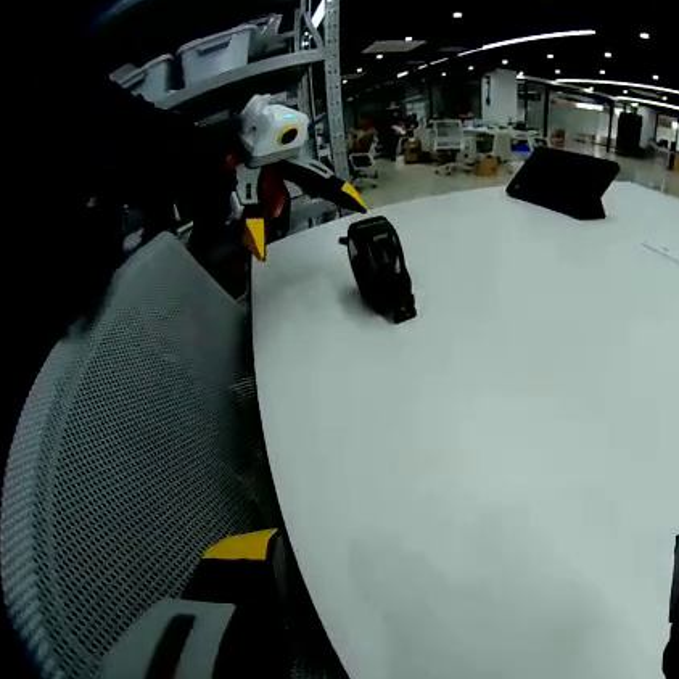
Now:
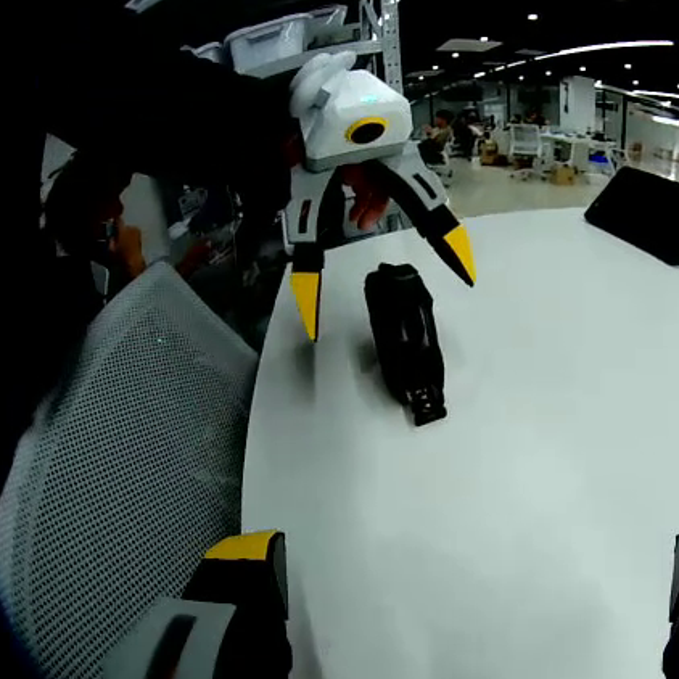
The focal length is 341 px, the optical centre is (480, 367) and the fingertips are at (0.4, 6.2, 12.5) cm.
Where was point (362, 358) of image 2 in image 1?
[345, 294]
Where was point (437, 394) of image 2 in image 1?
[409, 300]
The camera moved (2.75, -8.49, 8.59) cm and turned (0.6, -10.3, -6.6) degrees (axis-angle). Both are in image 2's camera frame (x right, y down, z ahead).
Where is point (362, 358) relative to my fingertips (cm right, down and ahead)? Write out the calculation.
In image 1: (345, 294)
Lens distortion: too large to triangulate
Estimated depth: about 29.3 cm
Right of the camera: about -10.6 cm
Down from the camera: about -0.8 cm
From the fingertips = (right, down, depth) - fingertips = (-10.6, -0.8, 29.3) - (0.4, 6.2, 12.5) = (-11.0, -7.0, 16.8) cm
Between the fingers? no
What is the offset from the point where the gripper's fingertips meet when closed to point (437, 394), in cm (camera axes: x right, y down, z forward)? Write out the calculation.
In image 1: (409, 300)
Lens distortion: small
With the camera's turn undone = (409, 300) rotated by (-0.6, 10.3, 6.6) degrees = (479, 301)
Shift in y = 301 - 394 = -93 px
Pixels from centre = 301 - 367 = -66 px
Depth = (focal length * move down - pixels from centre * move ahead) / shift = (341 * (-8.49) - (-66) * 8.59) / (-93) = (-2895.09 - (-566.94)) / (-93) = -2328.15 / (-93) = 25.0 cm
Right of the camera = (x - centre x) * depth / focal length = (437 - 480) * 25.0 / 341 = -3.2 cm
Down from the camera = (y - centre y) * depth / focal length = (394 - 367) * 25.0 / 341 = 2.0 cm
From the fingertips = (right, down, depth) - fingertips = (-3.2, 2.0, 25.0) - (0.4, 6.2, 12.5) = (-3.6, -4.2, 12.5) cm
Between the fingers? no
